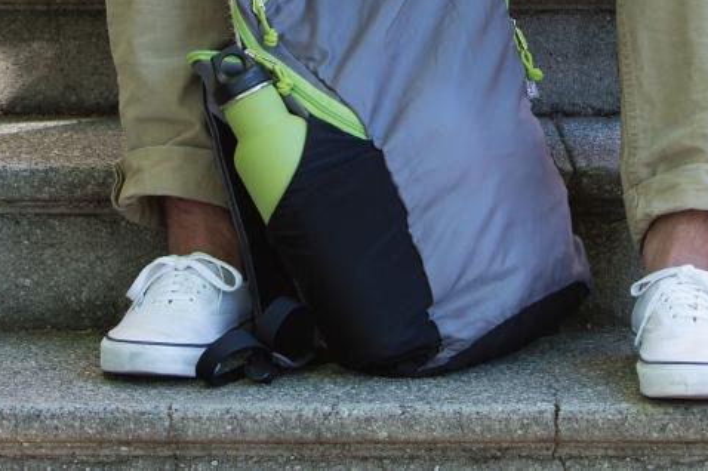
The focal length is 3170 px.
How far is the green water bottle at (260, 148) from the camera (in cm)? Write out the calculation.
Edge pixels: (224, 53), (267, 224)
Actual size: about 14.9 cm
Apparent size = sqrt((267 - 224)^2 + (224 - 53)^2) = 176 px
Depth = focal length * actual size / apparent size = 3170 * 14.9 / 176 = 268.4 cm
